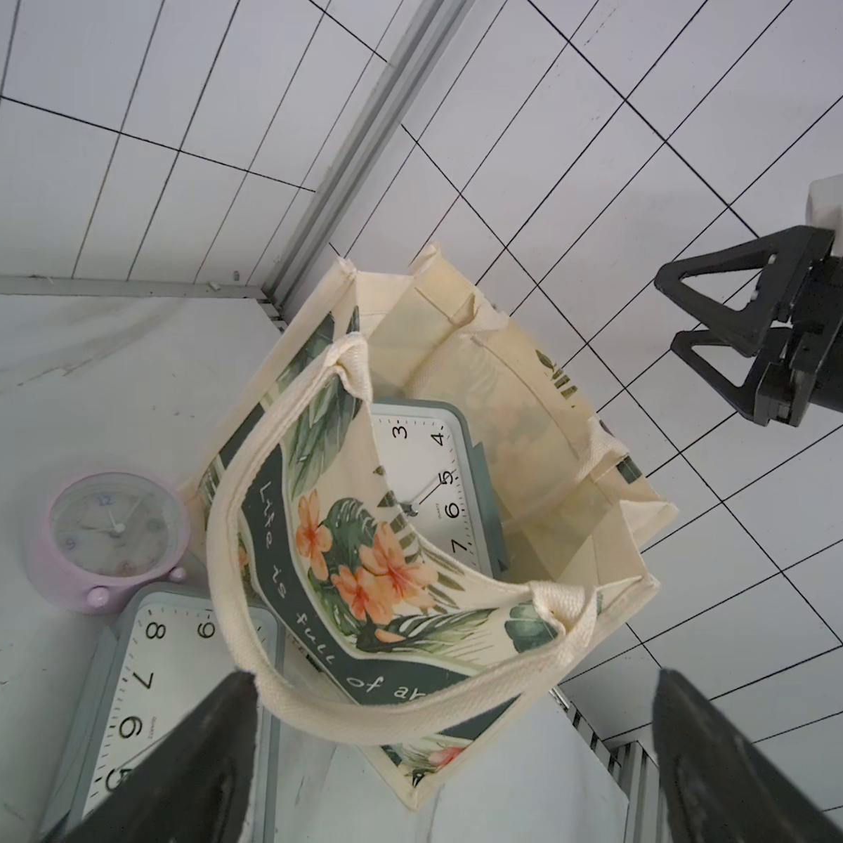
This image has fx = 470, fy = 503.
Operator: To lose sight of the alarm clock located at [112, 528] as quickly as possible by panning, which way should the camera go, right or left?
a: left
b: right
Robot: b
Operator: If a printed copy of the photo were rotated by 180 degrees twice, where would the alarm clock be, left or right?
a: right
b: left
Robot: b
